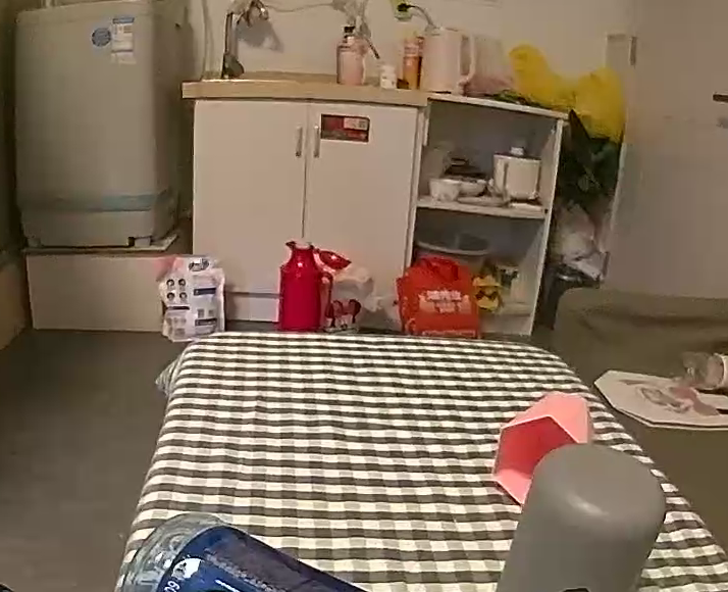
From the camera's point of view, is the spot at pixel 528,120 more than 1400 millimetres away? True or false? True.
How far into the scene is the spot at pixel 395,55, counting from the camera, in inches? 89.6
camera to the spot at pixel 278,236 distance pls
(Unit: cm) 203.2
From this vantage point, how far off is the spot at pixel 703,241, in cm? 170.9
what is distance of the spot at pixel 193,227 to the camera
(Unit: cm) 200.3
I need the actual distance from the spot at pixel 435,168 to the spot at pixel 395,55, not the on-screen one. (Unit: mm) 484
